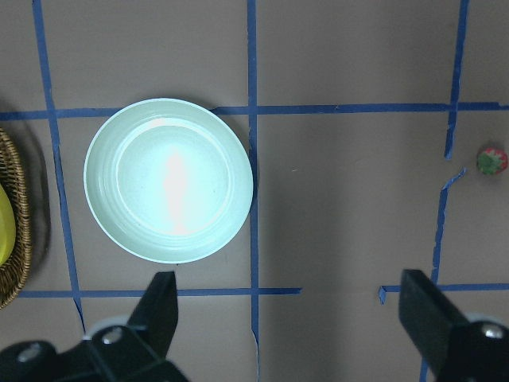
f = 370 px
Relative to the hand, does the mint-green plate located at x=169, y=177 fall on the left or right?
A: right
B: left
Answer: B
How far are the fingers' ends from the strawberry located at x=491, y=159?
A: 0.382 m
B: 0.183 m
Answer: A
In the approach direction, what's the distance between the fingertips and the mint-green plate located at x=169, y=177?
A: 0.565 m
B: 0.296 m
Answer: B
